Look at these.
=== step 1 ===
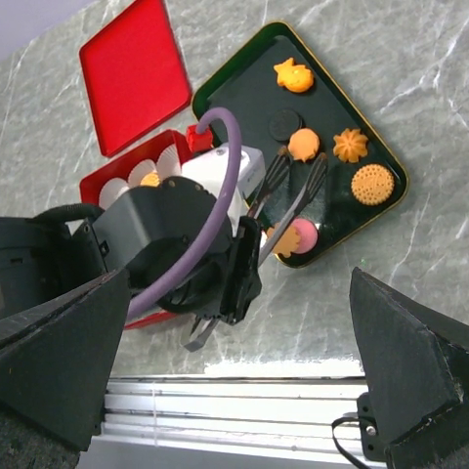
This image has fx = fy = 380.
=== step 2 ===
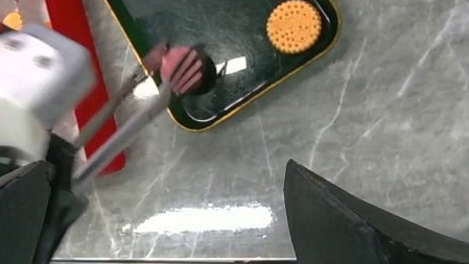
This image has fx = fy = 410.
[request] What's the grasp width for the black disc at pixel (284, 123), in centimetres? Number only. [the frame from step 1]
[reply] 4.6
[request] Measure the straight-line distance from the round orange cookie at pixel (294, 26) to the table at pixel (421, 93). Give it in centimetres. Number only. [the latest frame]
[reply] 12.1
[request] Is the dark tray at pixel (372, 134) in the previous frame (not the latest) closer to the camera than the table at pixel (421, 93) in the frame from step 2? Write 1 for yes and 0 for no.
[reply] 0
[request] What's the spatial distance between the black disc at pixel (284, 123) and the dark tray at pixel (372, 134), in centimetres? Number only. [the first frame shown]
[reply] 12.3
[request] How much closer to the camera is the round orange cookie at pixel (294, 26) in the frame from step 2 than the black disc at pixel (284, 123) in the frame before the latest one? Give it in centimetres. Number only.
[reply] 14.9
